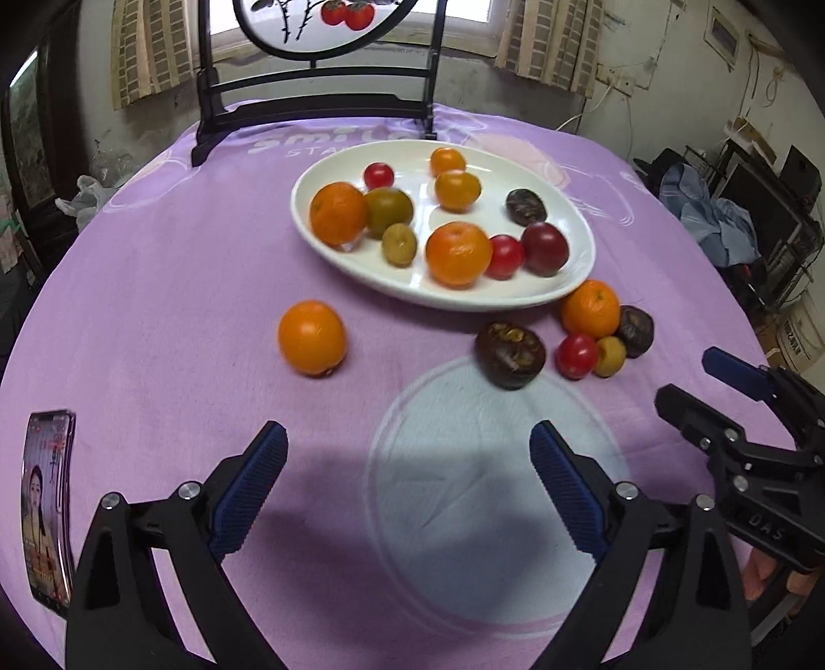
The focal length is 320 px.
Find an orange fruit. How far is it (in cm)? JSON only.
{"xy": [459, 250], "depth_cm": 18.7}
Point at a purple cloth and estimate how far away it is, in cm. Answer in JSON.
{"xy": [408, 538], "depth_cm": 12.7}
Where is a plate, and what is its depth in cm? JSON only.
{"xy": [499, 175], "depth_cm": 30.5}
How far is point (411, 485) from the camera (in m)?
0.143
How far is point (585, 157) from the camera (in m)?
0.426
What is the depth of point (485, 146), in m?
0.383
